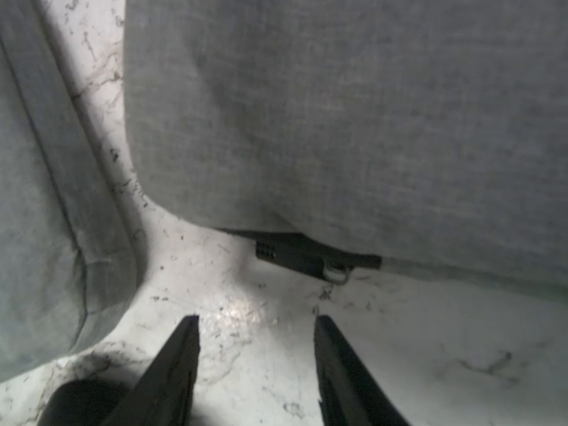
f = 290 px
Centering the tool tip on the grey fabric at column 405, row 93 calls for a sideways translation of 3.7 cm right.
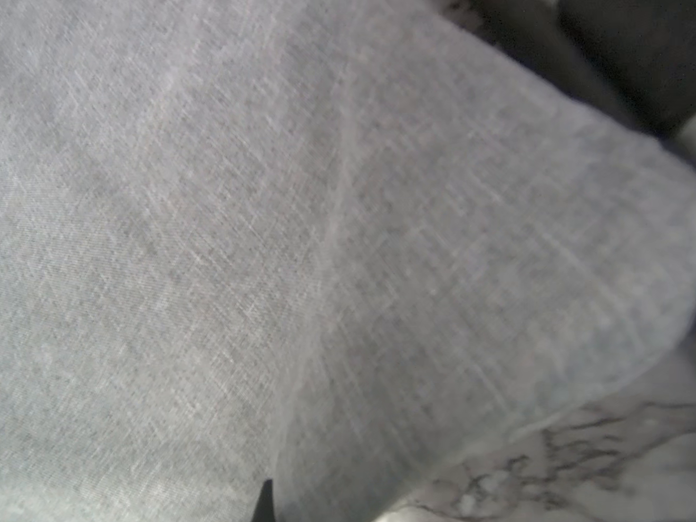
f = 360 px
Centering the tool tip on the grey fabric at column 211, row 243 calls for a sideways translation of 2.9 cm left.
